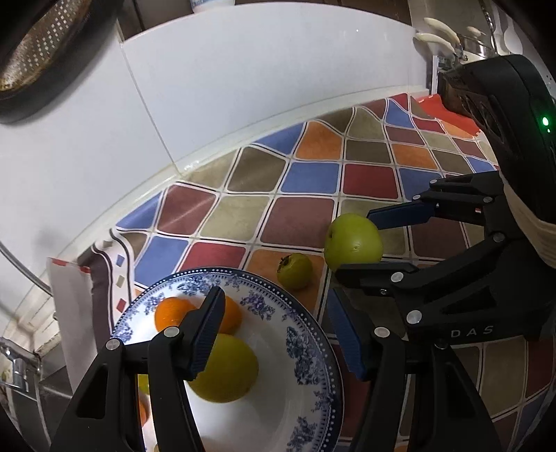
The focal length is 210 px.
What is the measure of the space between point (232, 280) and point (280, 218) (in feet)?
0.29

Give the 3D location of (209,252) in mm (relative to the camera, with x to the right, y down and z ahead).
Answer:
(-70, 18, 220)

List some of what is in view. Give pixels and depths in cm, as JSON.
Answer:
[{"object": "plate", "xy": [306, 351], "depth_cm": 13.0}]

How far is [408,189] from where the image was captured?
8.72 inches

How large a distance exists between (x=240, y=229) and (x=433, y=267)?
7.51 inches

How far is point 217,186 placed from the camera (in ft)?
0.90

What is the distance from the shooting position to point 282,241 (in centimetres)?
21.1

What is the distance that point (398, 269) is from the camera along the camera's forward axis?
0.326 feet

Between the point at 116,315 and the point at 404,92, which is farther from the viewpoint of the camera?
the point at 404,92

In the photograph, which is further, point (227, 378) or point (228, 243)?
point (228, 243)

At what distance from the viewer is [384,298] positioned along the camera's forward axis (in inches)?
5.96

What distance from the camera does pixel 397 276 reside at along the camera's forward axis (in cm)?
9.5

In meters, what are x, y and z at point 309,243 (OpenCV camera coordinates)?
(0.033, 0.007, 0.203)

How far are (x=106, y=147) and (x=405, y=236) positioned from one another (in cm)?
35.3

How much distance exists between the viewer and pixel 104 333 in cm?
17.3

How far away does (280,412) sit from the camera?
109 mm

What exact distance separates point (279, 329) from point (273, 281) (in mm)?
48

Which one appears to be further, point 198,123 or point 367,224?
point 198,123
